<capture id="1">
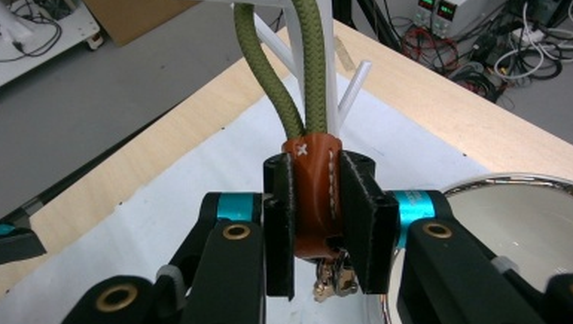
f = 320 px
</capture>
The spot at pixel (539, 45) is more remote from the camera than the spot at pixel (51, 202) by seventy-three centimetres.
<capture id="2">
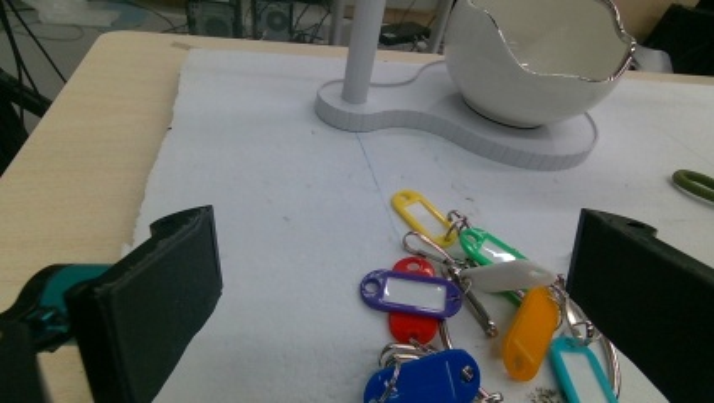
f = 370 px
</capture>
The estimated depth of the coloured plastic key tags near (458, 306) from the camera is seventeen centimetres.
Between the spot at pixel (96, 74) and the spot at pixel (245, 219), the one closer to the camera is the spot at pixel (245, 219).
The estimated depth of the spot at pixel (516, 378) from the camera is fifteen centimetres.
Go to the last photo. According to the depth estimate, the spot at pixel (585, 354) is sixteen centimetres from the camera.
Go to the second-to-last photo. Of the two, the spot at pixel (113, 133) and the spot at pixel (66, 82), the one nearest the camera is the spot at pixel (113, 133).
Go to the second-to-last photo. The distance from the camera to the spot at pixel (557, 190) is fifteen centimetres.
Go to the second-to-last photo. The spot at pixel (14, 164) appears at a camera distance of one hundred twenty-four centimetres.
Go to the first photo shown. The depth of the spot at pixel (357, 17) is one hundred thirty-four centimetres.
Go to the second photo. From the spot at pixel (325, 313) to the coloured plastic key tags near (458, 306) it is six centimetres.
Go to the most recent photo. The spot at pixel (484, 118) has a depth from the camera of thirty centimetres.
